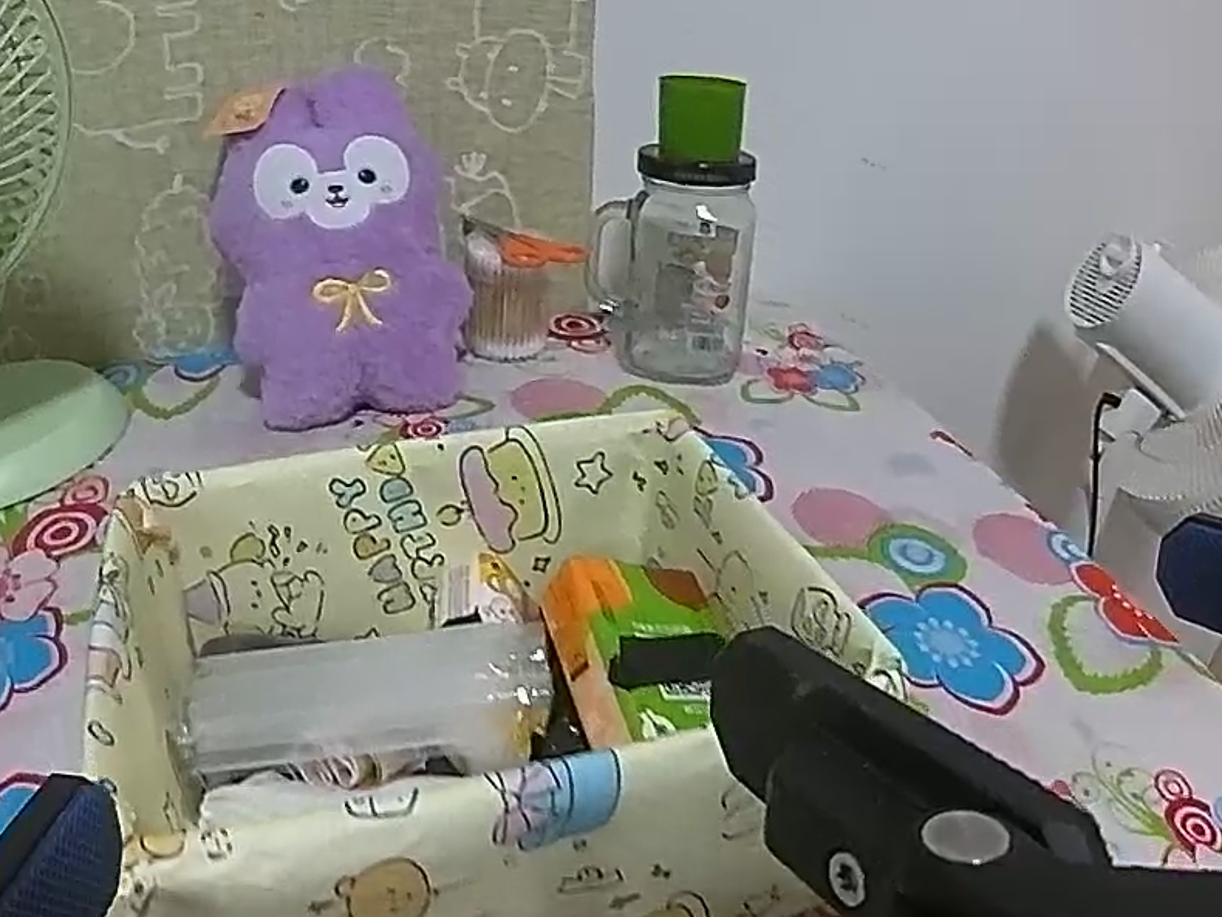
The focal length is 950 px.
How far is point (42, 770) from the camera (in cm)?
31.0
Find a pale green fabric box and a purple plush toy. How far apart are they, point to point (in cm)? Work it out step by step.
Pale green fabric box: at (409, 900), depth: about 18.8 cm
Purple plush toy: at (324, 215), depth: about 50.6 cm
Offset across the image: about 26.1 cm
Depth offset = 50.6 - 18.8 = 31.8 cm
Distance = sqrt(offset across the image^2 + depth offset^2) = sqrt(26.1^2 + 31.8^2) = 41.1 cm
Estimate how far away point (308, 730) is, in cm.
24.4
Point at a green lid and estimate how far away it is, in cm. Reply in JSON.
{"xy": [693, 104], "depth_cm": 50.1}
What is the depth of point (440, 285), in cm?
53.5
